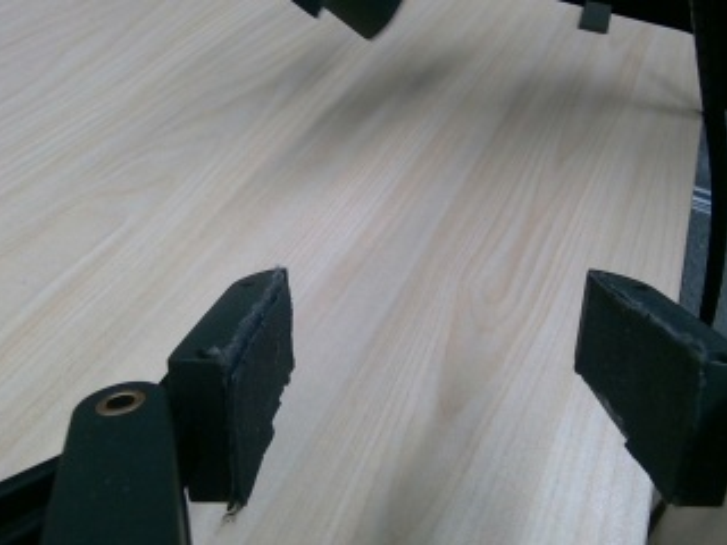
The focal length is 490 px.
<question>From this vantage point, how far off is pixel column 591, row 369, in cm? No need to be exact. Leave out the unit.</question>
<answer>9</answer>
<question>I'm trying to figure out if pixel column 391, row 434 or pixel column 51, row 119 is closer to the camera. Which?</question>
<answer>pixel column 391, row 434</answer>
<question>So how far is pixel column 471, row 191 from pixel column 503, row 146, in cm? No need to be exact. Leave out the unit.</question>
<answer>4</answer>
<question>What is the distance between the camera and pixel column 471, row 191, in cm? No need to be exact. Leave out the unit.</question>
<answer>24</answer>
<question>How far is pixel column 623, row 378 from me, looking through this camera, in cm? No need to be exact. Leave out the unit.</question>
<answer>8</answer>
<question>Can you estimate how far pixel column 391, row 434 is from pixel column 51, row 119, in cm? No need to be exact. Leave out the unit.</question>
<answer>25</answer>
<question>Judge whether pixel column 503, row 146 lies more than 40 cm away from the camera.</question>
<answer>no</answer>
<question>what is distance of pixel column 114, row 44 to the camera
In cm, please. No need to be exact. Leave out the unit.</question>
<answer>32</answer>
